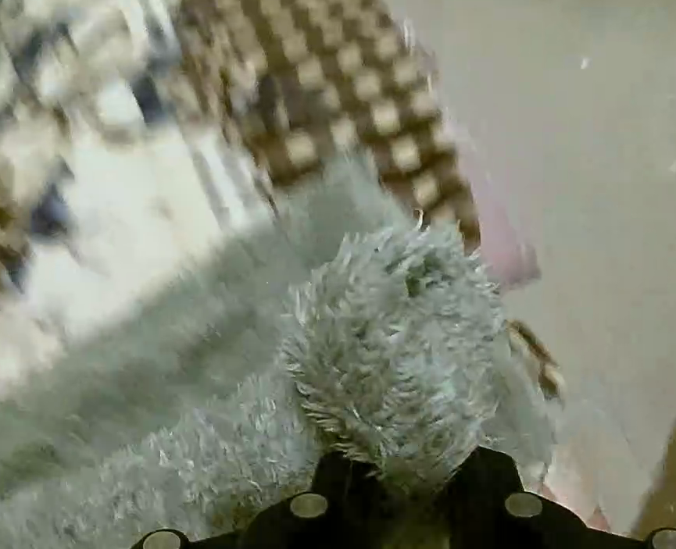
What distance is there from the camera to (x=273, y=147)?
0.232 meters

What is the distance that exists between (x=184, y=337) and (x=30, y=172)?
160 mm

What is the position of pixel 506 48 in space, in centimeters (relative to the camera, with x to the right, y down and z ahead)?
(33.8, -48.0, 88.5)

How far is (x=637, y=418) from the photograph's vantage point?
632 millimetres

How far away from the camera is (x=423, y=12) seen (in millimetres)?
921

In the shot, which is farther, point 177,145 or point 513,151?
point 513,151

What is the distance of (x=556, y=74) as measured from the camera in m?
0.862

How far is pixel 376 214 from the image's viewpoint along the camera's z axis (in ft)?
0.625

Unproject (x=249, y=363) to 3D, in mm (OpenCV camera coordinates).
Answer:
(-35, 35, 186)

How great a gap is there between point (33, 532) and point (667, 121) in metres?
1.169

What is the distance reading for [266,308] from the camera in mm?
188

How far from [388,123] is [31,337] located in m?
0.212

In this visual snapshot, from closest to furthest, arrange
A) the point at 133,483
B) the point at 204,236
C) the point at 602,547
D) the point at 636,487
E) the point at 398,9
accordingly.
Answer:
1. the point at 602,547
2. the point at 133,483
3. the point at 204,236
4. the point at 636,487
5. the point at 398,9

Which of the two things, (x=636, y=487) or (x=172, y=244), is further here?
(x=636, y=487)

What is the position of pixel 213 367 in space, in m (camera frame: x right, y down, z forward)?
(-0.050, 0.036, 0.186)

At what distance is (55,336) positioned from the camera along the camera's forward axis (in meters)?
0.207

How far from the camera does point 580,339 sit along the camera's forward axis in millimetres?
681

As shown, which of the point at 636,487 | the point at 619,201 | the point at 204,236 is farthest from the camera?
the point at 619,201

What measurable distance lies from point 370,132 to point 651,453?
27.85 inches

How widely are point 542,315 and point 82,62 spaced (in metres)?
0.685

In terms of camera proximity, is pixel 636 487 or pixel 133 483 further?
pixel 636 487

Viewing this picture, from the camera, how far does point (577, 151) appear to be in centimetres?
79.8

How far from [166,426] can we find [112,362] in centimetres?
3.5
